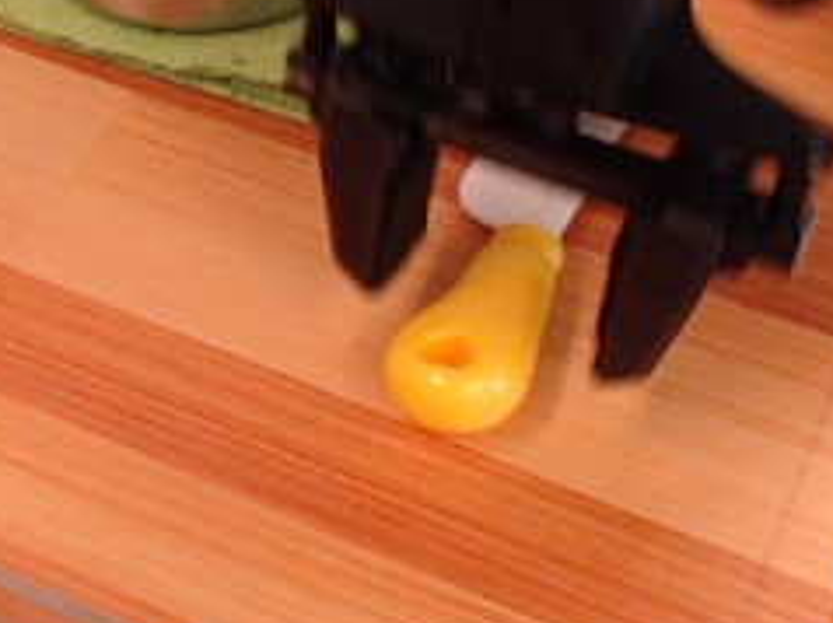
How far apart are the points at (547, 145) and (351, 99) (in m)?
0.037
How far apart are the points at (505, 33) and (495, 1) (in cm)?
0.7
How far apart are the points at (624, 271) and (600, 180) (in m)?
0.017
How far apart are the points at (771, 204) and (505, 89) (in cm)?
5.1
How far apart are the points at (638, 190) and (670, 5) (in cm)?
3.4
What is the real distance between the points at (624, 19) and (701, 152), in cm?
3.7
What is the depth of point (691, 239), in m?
0.377
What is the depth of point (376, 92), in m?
0.398
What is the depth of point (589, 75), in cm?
37.1
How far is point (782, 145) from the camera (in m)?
0.369
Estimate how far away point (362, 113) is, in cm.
40.0
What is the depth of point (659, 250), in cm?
38.2
